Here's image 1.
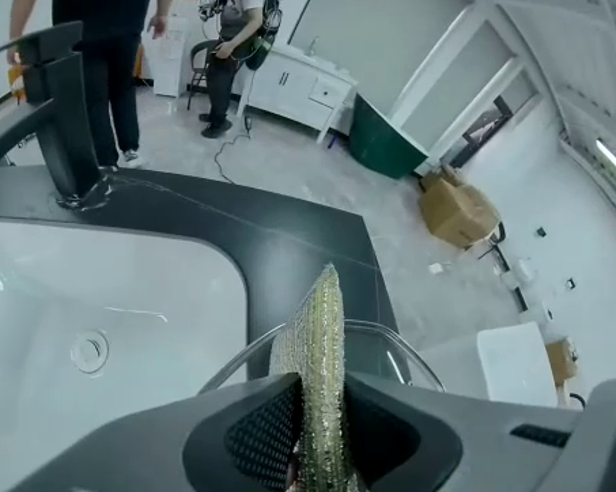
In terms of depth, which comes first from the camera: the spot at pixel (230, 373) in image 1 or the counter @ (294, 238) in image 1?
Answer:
spot at pixel (230, 373) in image 1
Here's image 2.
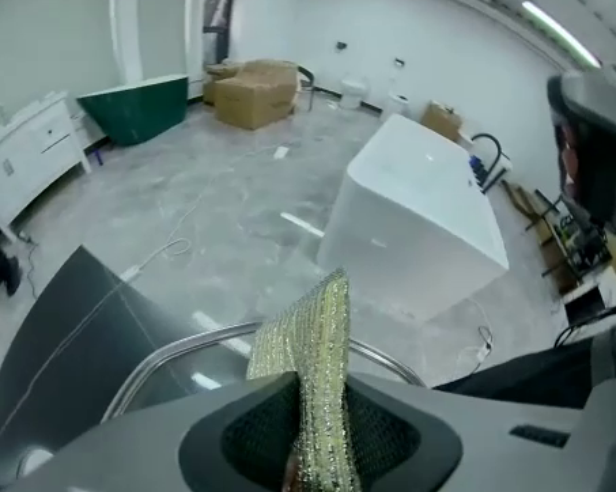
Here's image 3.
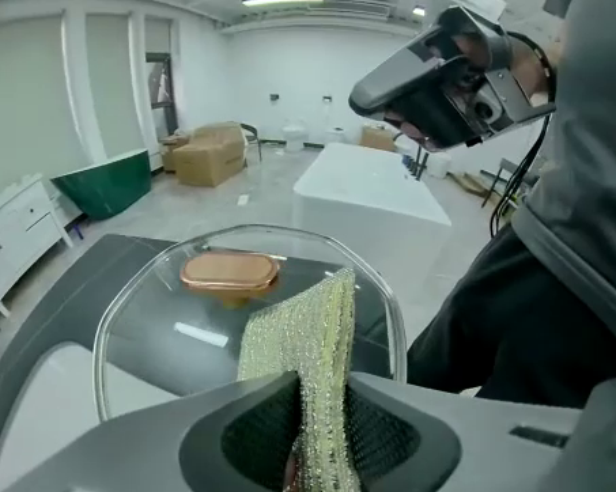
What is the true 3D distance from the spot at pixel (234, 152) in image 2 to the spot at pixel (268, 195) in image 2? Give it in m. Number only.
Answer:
0.71
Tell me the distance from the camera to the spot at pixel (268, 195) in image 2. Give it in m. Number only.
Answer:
1.51
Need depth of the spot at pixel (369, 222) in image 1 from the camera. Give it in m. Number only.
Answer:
1.80
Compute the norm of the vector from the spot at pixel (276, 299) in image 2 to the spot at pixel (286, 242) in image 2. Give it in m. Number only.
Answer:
0.38
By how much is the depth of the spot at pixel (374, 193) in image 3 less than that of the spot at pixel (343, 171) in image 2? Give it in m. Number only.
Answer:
0.88
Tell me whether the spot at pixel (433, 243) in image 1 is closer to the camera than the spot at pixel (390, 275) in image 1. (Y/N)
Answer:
N
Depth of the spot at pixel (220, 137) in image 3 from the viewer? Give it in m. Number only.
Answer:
2.45
